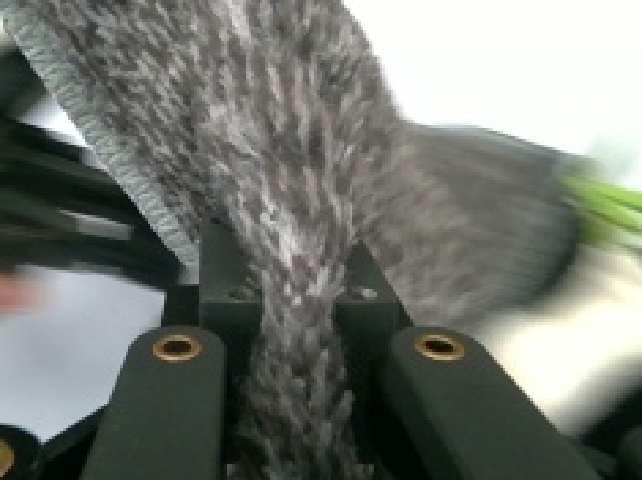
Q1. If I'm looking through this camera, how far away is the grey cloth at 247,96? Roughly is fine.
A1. about 90 mm

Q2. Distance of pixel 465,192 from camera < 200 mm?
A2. no

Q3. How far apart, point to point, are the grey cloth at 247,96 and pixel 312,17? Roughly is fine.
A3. about 17 mm

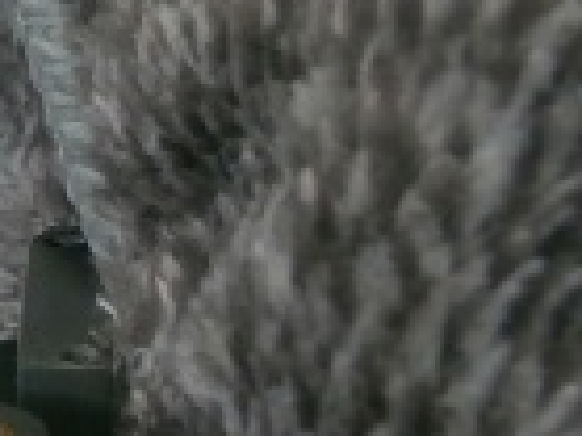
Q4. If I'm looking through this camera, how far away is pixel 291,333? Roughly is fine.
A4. about 66 mm

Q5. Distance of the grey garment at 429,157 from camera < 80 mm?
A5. yes

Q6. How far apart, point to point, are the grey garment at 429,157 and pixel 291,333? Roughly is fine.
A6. about 16 mm

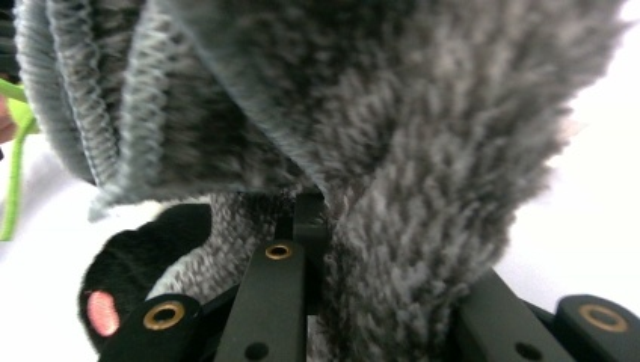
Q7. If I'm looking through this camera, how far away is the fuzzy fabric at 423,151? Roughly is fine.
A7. about 59 mm

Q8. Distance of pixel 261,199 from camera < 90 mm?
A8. no

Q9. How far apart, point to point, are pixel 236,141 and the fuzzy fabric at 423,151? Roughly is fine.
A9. about 50 mm

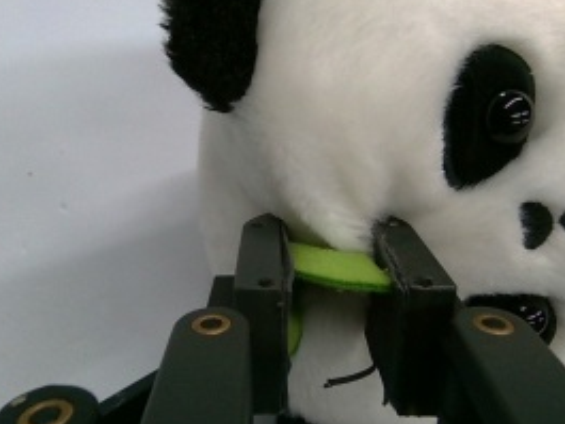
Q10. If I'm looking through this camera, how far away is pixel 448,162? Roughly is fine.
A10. about 105 mm

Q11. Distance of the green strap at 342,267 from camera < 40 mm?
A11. no

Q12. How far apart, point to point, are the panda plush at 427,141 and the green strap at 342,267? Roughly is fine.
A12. about 41 mm

